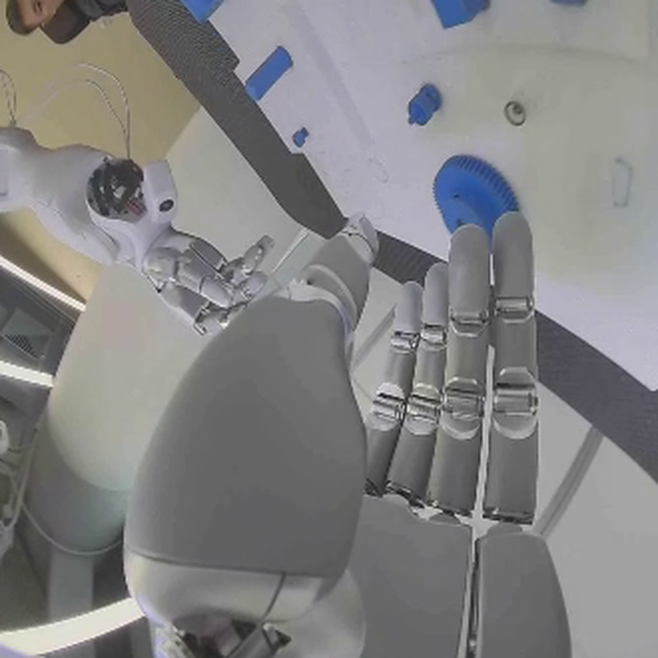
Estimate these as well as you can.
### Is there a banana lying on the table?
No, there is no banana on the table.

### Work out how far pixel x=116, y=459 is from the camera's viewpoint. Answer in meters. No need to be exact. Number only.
1.3

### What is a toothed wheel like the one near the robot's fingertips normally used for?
It is normally used to pass turning motion from one part of a machine to another.

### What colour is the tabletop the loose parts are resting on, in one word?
White

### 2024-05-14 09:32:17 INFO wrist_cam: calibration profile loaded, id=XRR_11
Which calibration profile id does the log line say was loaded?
The log line says the calibration profile id is XRR_11.

